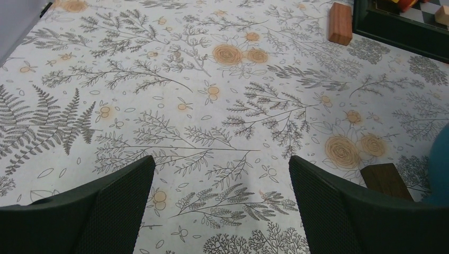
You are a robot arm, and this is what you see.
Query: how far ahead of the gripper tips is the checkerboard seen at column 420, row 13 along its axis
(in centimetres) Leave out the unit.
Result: 27.6
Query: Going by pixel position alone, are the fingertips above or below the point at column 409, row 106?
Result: Below.
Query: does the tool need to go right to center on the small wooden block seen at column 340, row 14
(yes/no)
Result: Yes.
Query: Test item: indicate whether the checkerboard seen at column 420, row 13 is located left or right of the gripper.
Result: right
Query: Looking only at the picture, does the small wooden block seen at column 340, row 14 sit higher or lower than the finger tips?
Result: Higher.
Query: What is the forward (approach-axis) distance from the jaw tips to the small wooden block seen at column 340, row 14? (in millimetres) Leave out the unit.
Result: 289
